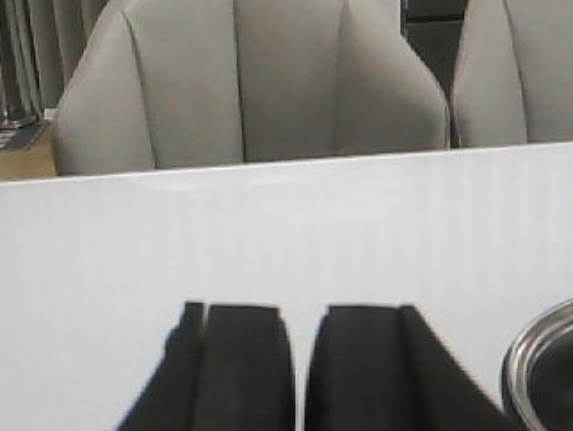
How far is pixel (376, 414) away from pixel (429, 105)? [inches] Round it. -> 39 in
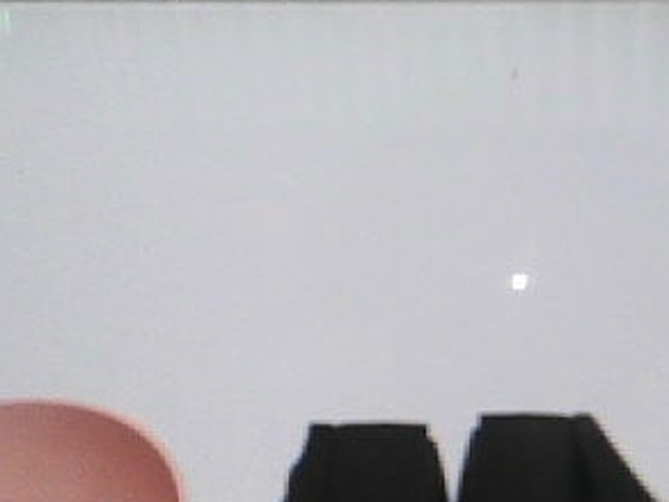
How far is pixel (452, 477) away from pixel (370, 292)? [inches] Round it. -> 5 in
